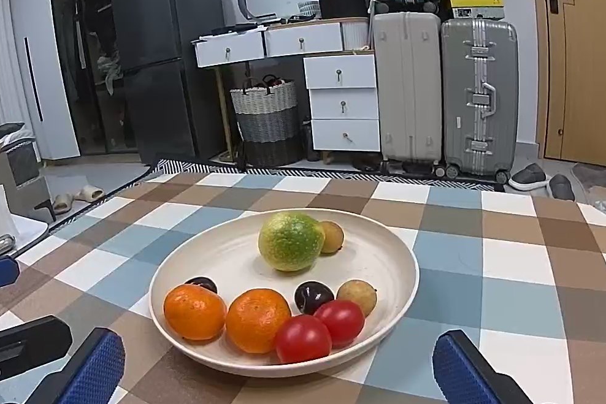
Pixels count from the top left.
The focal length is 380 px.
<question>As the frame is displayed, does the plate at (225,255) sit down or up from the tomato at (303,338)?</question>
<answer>Up.</answer>
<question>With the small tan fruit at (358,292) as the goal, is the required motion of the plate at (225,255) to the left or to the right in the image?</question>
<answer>Right.</answer>
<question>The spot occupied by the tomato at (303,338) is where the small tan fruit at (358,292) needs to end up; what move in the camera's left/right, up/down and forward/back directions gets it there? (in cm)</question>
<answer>Left 3.8 centimetres, then down 1.9 centimetres, then back 4.1 centimetres.</answer>
